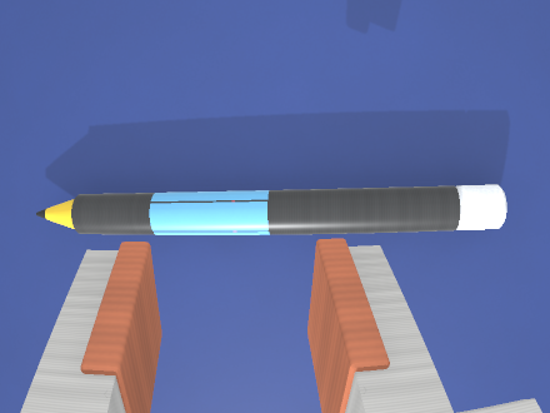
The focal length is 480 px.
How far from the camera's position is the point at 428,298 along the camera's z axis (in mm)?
142

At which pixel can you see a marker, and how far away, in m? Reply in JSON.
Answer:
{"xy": [285, 212], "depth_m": 0.129}

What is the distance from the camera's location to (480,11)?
0.409 ft

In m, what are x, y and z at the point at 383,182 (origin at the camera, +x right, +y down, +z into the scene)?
(0.032, -0.007, 0.137)

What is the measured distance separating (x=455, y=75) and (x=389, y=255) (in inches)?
2.23

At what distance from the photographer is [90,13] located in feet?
0.44

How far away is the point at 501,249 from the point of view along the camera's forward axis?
13.7cm

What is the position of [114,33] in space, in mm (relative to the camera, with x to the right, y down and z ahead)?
(-49, -54, 136)

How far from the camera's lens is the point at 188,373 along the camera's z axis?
6.11 inches

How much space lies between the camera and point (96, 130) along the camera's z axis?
142 mm

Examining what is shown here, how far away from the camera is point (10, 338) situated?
0.16 metres

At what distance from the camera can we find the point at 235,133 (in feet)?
0.45
